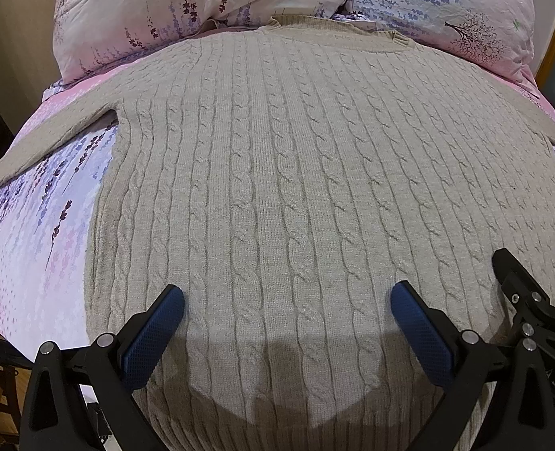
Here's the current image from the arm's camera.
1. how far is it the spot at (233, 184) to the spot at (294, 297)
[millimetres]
Roughly 70 millimeters
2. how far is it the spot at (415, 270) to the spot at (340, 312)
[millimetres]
Roughly 44 millimeters
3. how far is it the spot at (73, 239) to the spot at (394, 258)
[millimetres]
Roughly 201 millimeters
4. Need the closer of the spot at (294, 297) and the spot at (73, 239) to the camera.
The spot at (294, 297)
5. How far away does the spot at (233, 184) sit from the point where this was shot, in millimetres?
Roughly 138 millimeters
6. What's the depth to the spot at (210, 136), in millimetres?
Roughly 158 millimeters
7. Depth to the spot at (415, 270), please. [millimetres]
Roughly 109 millimeters
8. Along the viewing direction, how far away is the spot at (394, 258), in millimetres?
Roughly 113 millimeters
